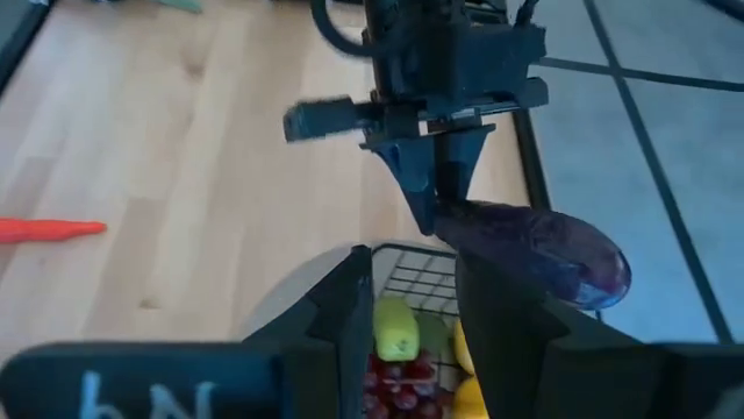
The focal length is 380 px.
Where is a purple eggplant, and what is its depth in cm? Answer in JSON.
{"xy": [535, 251], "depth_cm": 19.2}
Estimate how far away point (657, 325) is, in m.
1.36
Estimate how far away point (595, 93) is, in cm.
189.1
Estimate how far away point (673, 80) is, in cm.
205.3
